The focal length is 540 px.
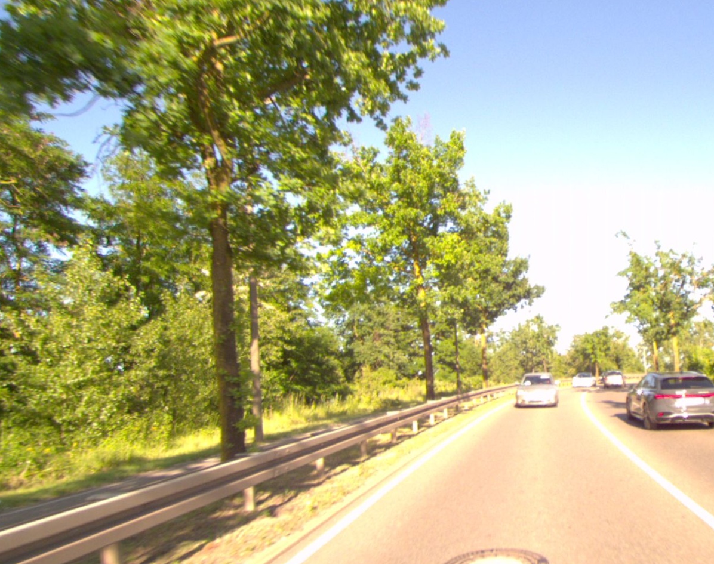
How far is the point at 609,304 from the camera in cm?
3877

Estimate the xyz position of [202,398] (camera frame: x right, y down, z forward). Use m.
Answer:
(-4.10, 3.39, 17.08)

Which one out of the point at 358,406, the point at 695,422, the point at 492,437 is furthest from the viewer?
the point at 358,406

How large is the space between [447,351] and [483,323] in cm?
2682

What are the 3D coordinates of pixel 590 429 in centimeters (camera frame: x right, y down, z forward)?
(609, 378, 1304)

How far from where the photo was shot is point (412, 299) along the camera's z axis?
20.4 meters

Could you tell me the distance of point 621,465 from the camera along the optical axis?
311 inches

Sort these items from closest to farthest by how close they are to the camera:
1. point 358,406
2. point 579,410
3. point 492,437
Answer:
point 492,437 < point 579,410 < point 358,406

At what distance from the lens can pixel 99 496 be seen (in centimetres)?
936

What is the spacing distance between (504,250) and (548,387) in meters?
9.67

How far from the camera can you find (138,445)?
538 inches

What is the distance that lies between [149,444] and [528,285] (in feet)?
78.2

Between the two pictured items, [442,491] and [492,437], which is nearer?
[442,491]

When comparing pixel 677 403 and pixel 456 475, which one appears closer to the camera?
pixel 456 475

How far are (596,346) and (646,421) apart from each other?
63.1 metres

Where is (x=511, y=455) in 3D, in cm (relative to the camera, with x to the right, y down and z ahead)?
(289, 326, 974)

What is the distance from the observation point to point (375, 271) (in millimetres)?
18189

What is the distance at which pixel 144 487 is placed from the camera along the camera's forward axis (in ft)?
32.2

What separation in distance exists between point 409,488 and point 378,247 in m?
10.4

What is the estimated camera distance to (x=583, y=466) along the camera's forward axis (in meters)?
8.06

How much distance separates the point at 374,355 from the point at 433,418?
3130cm

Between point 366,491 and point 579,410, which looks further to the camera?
point 579,410

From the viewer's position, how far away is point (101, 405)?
46.0 feet
